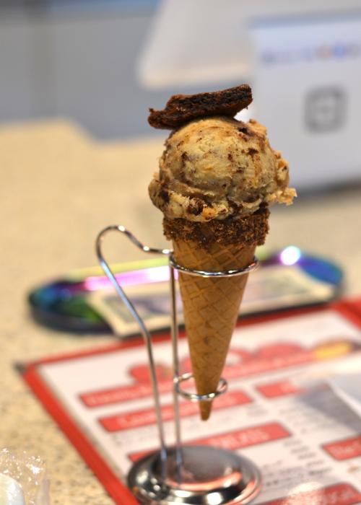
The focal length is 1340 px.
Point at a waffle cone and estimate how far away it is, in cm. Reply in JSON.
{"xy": [211, 308], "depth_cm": 78.4}
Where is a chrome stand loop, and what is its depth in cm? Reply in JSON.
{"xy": [195, 395], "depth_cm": 80.8}
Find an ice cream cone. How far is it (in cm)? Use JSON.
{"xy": [215, 213], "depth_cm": 73.4}
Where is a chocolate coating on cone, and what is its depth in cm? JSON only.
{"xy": [220, 230], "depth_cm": 74.6}
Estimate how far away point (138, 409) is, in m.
0.927
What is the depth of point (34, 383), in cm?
96.8
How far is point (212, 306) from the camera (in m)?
0.784
